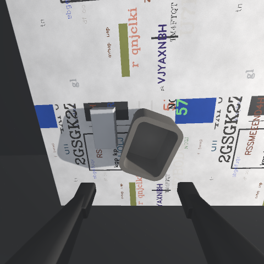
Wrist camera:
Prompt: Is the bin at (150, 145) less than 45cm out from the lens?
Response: Yep.

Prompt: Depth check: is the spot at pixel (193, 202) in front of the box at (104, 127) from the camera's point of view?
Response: Yep.

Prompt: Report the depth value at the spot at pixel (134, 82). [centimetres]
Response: The camera is 23cm from the spot at pixel (134, 82).

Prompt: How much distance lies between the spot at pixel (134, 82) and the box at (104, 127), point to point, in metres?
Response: Close to 0.09m.

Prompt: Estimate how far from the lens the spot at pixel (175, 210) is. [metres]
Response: 1.25m from the camera.

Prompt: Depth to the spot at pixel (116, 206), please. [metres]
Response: 1.27m.

